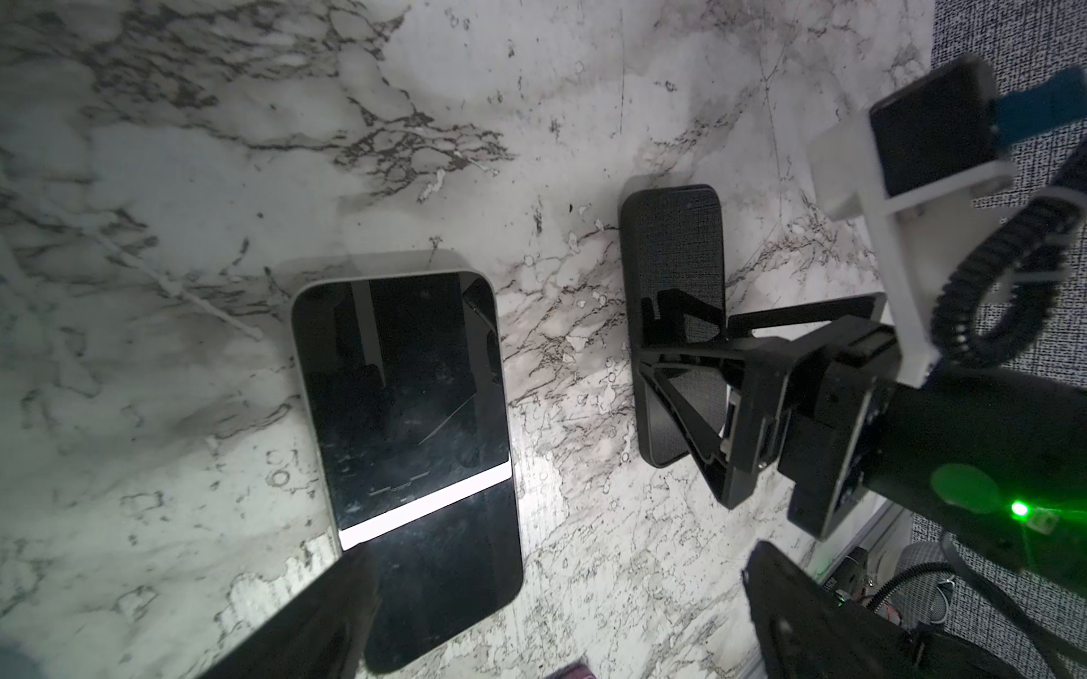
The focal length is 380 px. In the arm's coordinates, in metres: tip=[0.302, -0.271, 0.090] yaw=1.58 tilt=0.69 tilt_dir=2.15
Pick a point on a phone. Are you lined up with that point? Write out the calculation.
Phone: at (394, 340)
Going straight down, the gripper lands at: (450, 463)
Gap right in the image ≈ -0.020 m
Gap up in the image ≈ 0.048 m
Image right, in the arm's axes = (cos(yaw), sin(yaw)) = (cos(1.58), sin(1.58)) = (-0.009, 1.000)
Image up, in the arm's axes = (-sin(yaw), cos(yaw)) = (-1.000, -0.009)
Move = gap right * image right + gap up * image up = -0.020 * (-0.009, 1.000) + 0.048 * (-1.000, -0.009) = (-0.048, -0.020) m
New position = tip + move = (0.302, -0.271) + (-0.048, -0.020) = (0.254, -0.291) m
Distance to move = sqrt((-0.048)^2 + (-0.020)^2) = 0.052 m
Lined up (within 0.02 m)? 0.052 >= 0.02, so no
